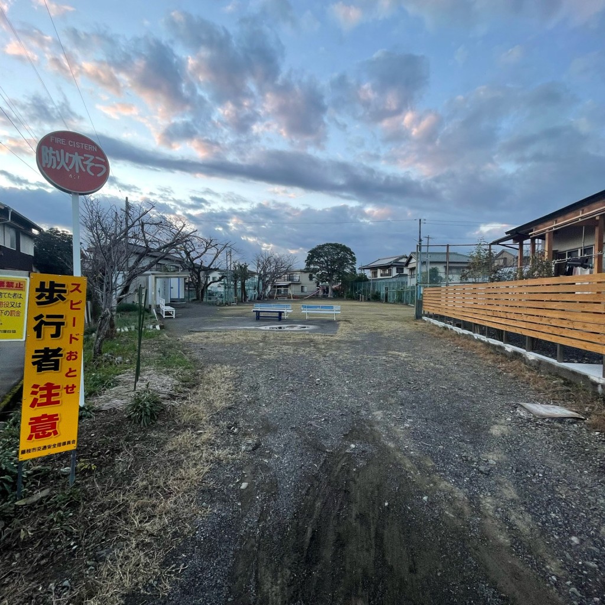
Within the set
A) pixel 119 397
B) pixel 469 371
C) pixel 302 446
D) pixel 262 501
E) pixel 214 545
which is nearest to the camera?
pixel 214 545

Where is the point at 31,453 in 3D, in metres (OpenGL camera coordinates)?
(-1.82, -1.01, -2.10)

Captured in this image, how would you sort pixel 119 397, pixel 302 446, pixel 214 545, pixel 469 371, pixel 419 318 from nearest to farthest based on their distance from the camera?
pixel 214 545, pixel 302 446, pixel 119 397, pixel 469 371, pixel 419 318

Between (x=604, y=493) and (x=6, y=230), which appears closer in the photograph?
(x=604, y=493)

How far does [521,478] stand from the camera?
2.53m

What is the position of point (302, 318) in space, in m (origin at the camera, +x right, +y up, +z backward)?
(0.01, -0.79, -15.77)

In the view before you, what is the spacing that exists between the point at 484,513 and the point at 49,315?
10.9ft

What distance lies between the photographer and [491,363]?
6.08 metres

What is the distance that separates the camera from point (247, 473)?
2.61m

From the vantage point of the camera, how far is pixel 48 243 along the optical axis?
73.4 feet

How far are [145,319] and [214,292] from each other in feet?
70.5

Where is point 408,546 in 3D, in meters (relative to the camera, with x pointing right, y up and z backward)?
(0.64, -1.48, -1.90)

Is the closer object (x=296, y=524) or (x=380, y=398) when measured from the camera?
(x=296, y=524)

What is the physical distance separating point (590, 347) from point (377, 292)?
3245 cm

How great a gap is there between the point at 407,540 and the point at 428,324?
11.4m

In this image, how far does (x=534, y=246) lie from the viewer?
10398 millimetres

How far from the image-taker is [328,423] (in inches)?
140

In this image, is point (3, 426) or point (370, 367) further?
point (370, 367)

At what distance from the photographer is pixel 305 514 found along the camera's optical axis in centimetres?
215

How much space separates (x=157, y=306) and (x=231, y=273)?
14358 mm

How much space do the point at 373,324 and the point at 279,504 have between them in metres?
11.2

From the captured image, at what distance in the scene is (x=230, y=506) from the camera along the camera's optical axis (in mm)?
2219

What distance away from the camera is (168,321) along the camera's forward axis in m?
14.3
